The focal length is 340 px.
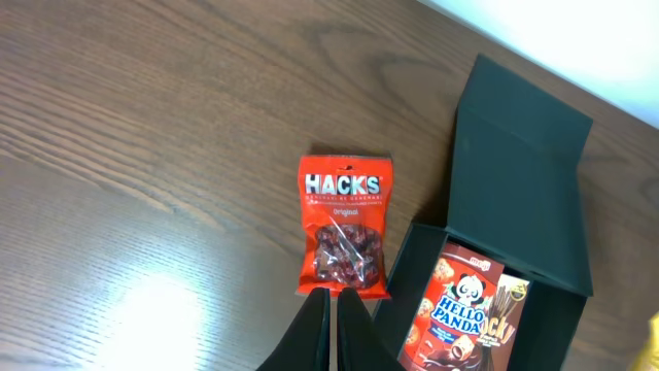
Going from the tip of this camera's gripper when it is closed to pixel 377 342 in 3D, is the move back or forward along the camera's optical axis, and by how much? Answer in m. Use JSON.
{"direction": "back", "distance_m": 0.032}

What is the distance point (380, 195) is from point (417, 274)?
9.6cm

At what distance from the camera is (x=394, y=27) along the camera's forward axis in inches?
16.50

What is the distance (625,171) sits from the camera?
48.6 cm

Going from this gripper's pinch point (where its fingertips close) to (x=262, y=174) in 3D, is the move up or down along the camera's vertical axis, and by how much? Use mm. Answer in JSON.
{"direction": "up", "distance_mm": 46}

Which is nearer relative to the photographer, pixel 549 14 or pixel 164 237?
pixel 164 237

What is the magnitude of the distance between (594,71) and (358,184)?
0.366 metres

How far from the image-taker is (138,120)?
36.1 cm

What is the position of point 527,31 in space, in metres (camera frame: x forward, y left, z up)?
(0.426, -0.251, 0.198)

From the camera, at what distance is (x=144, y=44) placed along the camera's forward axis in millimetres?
363

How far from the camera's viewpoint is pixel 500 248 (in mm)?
353

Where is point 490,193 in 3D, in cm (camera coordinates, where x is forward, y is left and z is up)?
(38.3, -18.2, -0.9)

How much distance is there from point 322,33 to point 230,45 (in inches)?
4.32

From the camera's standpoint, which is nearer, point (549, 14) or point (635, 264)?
point (549, 14)

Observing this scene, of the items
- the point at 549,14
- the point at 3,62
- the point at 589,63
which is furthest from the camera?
the point at 589,63

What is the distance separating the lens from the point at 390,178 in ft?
1.300

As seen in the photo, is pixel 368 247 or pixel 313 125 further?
pixel 313 125

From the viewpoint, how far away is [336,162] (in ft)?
1.231

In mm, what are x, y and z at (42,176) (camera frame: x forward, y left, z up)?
(342, 300, 9)

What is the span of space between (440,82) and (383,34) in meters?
0.095

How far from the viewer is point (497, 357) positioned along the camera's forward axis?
0.414 m

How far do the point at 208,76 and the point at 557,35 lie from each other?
0.429m

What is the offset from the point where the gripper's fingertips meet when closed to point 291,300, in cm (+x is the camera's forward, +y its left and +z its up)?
(29.6, 4.6, -10.0)

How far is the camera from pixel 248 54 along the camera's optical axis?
0.384m

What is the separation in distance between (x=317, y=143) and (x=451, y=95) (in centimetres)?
18.8

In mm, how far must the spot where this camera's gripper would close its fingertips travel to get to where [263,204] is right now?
301

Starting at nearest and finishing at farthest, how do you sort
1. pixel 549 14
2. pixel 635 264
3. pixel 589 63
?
pixel 549 14
pixel 589 63
pixel 635 264
